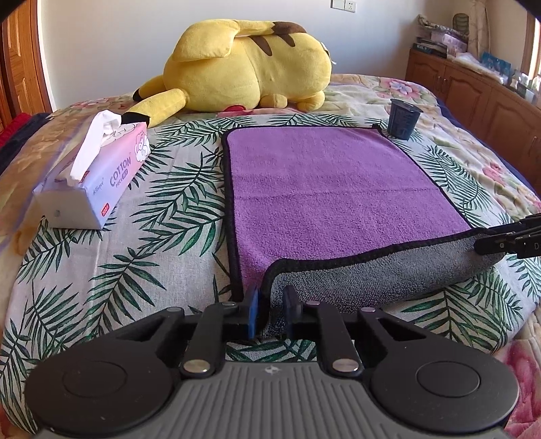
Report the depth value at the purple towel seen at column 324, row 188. 26.9 cm.
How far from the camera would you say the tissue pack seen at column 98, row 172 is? 19.9 cm.
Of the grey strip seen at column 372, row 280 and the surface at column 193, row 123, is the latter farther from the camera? Yes.
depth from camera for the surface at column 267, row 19 106.7 cm.
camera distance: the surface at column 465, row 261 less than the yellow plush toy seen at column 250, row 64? Yes.
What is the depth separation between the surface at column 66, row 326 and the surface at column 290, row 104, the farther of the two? 41.2 cm.
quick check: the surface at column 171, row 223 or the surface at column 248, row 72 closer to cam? The surface at column 171, row 223.
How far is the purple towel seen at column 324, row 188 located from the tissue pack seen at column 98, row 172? 23.9 cm.
